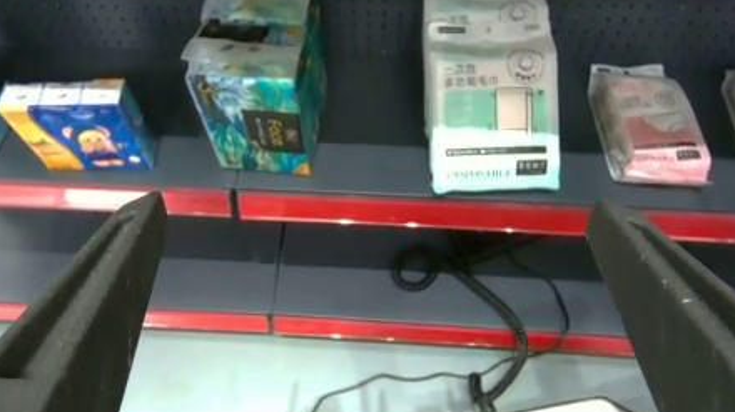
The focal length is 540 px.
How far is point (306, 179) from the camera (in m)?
0.766
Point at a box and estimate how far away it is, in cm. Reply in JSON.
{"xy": [76, 120], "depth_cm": 68.6}
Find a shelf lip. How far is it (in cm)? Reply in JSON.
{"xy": [702, 227], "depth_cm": 74.7}
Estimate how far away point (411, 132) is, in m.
0.815
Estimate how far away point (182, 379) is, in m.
1.156
